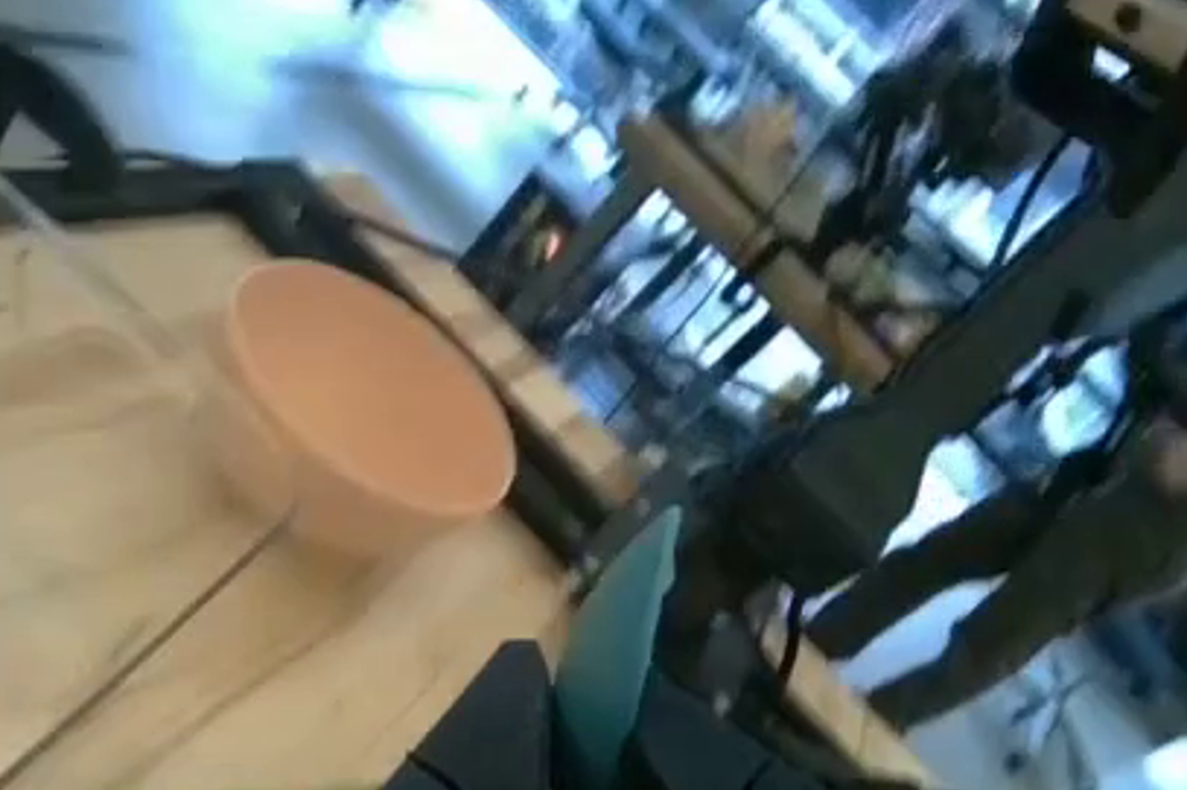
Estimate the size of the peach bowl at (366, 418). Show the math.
Actual span ≈ 14.0 cm
Edges: (228, 298), (457, 527)
Span in the image = √((457 - 228)² + (527 - 298)²) = 324 px
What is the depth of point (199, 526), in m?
0.406
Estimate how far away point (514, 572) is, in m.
0.535
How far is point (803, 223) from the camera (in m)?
1.777
